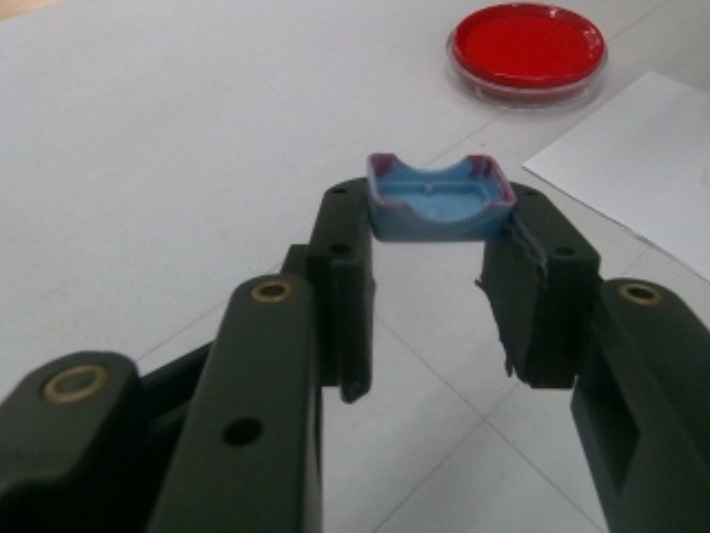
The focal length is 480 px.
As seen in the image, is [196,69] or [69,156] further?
[196,69]

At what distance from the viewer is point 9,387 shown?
0.550 feet

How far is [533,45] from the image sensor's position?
0.237 meters

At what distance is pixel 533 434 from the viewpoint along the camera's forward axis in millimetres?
138

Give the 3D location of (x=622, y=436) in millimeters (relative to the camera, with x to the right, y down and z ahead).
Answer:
(41, 26, 70)

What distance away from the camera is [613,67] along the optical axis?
24.1 centimetres

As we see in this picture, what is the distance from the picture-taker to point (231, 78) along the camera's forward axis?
26.7 cm

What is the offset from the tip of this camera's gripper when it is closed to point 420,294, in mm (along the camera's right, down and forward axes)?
(9, 15, 64)

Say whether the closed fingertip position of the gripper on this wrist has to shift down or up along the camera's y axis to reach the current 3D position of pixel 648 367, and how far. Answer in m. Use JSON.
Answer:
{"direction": "down", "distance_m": 0.018}

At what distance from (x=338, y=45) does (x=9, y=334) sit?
0.695 feet

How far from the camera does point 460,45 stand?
0.239 m

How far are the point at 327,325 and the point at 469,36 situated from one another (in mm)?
219

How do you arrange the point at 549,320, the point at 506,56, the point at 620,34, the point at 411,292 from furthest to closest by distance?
the point at 620,34 → the point at 506,56 → the point at 411,292 → the point at 549,320

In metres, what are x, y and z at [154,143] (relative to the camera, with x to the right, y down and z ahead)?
(-0.095, -0.059, 0.239)

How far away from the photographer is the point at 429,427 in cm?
14.3

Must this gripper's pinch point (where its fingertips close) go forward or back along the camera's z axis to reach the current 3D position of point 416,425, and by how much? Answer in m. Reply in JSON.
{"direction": "forward", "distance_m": 0.037}

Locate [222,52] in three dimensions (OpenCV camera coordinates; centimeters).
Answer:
(-7.5, -12.3, 28.4)

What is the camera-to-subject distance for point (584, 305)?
0.267ft

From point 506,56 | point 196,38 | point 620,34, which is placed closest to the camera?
point 506,56

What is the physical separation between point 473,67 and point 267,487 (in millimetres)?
223

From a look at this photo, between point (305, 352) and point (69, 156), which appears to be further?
point (69, 156)

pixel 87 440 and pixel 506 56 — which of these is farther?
pixel 506 56

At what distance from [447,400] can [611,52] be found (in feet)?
0.716

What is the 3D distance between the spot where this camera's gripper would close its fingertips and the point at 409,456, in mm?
68

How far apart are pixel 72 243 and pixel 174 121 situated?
80 mm

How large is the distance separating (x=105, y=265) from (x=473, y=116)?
17.3 cm

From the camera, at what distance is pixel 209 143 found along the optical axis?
0.235 m
